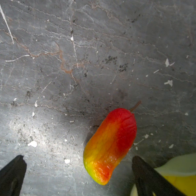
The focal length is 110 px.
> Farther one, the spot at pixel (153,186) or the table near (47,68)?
table near (47,68)
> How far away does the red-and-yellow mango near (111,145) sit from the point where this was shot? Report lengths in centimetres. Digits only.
12.4
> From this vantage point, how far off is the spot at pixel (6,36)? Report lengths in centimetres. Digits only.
12.3
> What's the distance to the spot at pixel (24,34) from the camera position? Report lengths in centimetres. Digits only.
12.7
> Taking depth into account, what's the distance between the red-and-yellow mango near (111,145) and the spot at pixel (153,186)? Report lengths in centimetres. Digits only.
5.3
